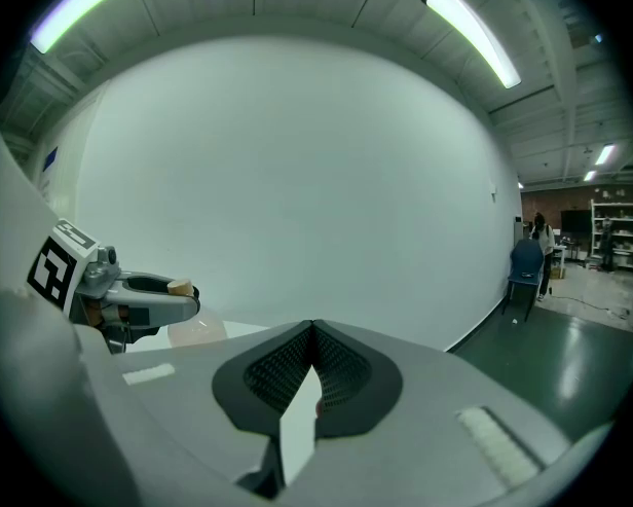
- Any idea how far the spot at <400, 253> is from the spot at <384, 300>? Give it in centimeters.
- I'd say 22cm.
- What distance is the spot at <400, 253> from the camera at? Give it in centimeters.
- It's roughly 64cm from the lens.
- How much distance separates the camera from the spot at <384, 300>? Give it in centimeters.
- I'd say 64cm.
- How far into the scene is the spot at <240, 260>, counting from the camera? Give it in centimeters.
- 49cm or so.
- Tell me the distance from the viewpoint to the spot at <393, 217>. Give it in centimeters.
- Depth: 61cm.
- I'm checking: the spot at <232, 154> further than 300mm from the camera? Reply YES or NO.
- YES.
